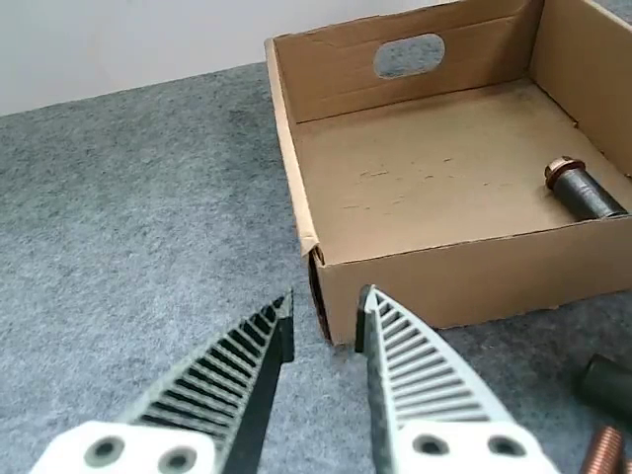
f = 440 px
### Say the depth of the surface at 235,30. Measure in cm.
The camera is 39.3 cm from the surface at 235,30.

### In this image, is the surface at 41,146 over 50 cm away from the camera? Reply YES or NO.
NO

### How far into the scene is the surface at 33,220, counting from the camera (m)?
Depth: 0.294 m.

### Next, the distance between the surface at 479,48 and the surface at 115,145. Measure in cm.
About 28.0 cm, straight-line.

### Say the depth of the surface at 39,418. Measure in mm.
Estimated at 194 mm.

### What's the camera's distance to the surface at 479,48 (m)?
Close to 0.312 m.

